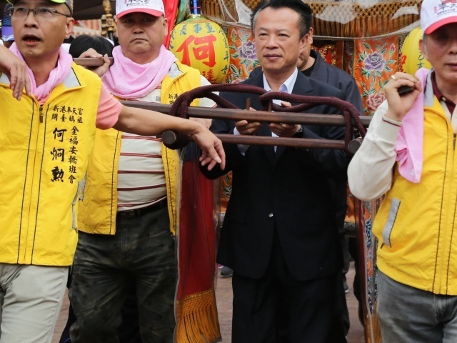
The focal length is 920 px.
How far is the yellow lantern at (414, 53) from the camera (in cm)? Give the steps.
Edge pixels: (415, 27), (426, 68)
True size ≈ 29.7 cm
Size in the image = √((426 − 415)² + (68 − 27)²) = 42 px
Distance from the camera = focal length × true size / size in the image = 920 × 29.7 / 42 = 650.6 cm
